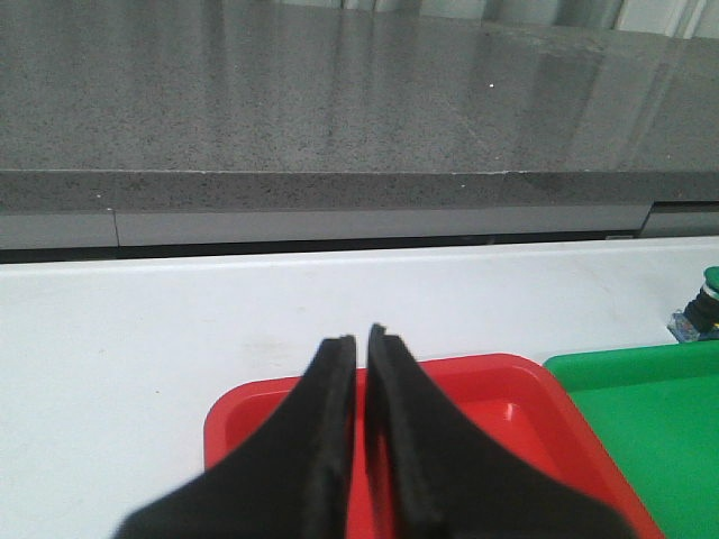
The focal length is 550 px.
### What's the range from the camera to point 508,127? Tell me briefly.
About 26.1in.

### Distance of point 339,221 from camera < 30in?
yes

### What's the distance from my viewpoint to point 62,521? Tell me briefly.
Roughly 13.0in from the viewpoint.

